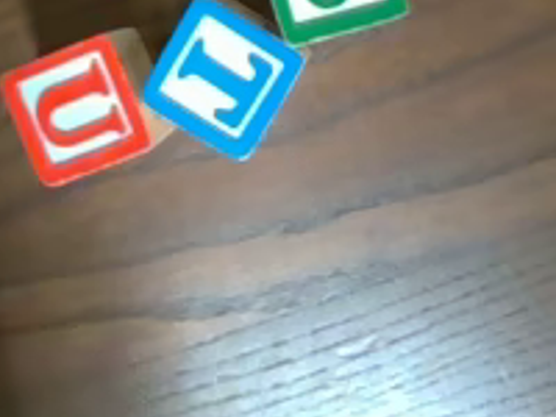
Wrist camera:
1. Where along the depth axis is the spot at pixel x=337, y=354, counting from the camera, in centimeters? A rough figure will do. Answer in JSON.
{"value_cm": 26}
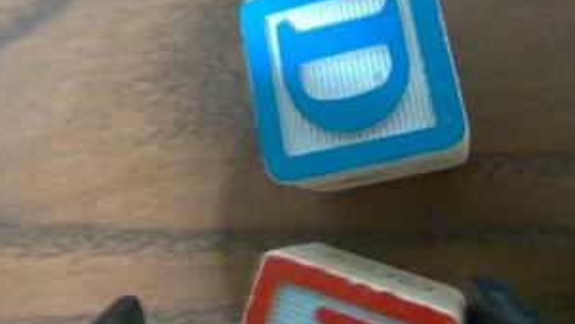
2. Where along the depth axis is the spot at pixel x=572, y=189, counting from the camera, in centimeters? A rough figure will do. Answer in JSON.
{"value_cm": 11}
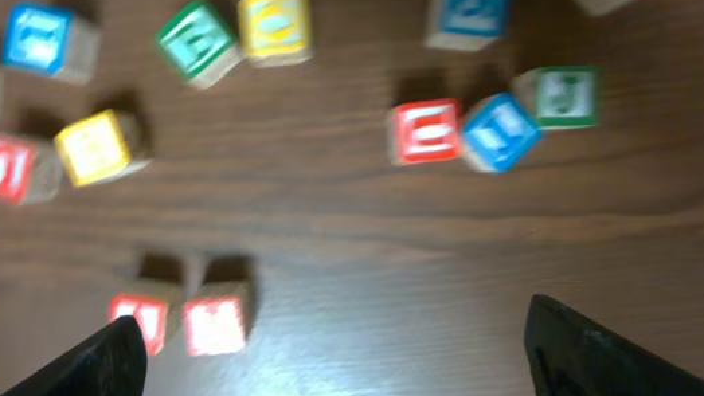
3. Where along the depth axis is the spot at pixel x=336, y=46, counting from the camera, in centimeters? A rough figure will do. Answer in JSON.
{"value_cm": 25}
